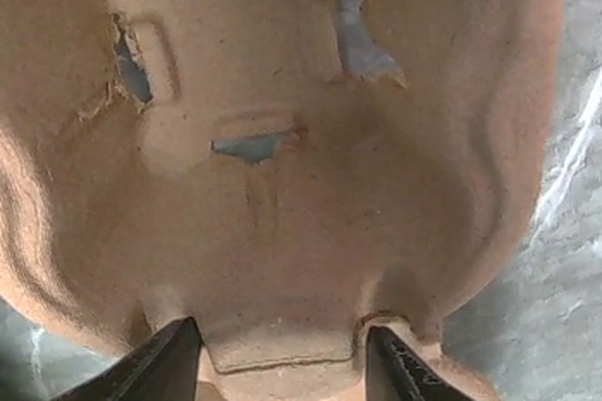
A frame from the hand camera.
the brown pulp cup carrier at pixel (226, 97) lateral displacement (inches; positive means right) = -0.5
